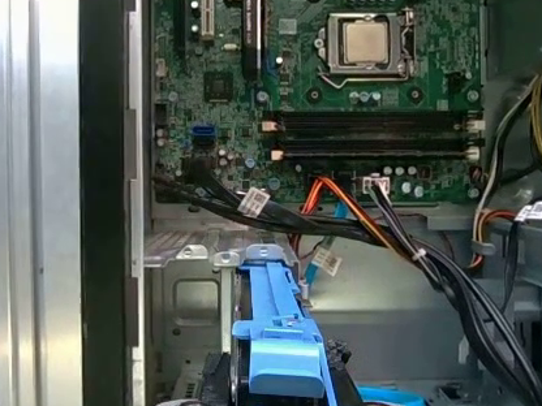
Operator: Distance between pixel (151, 31) and pixel (308, 258) please
Give it in cm. Round it. Don't use digits.
Robot: Twenty centimetres.
Operator: What's the depth to pixel (245, 126) (cm)? Round it. Don't use digits.
Robot: Thirty-eight centimetres.
Operator: Depth reading at pixel (22, 16) (cm)? Round it. Don't use digits.
Robot: Thirty-eight centimetres.
Operator: is the camera less than 20 centimetres away from pixel (510, 272)
Robot: Nope.
Operator: depth from camera for pixel (17, 247)
Give it in cm. Round it. Don't use digits.
Robot: Thirty-nine centimetres.
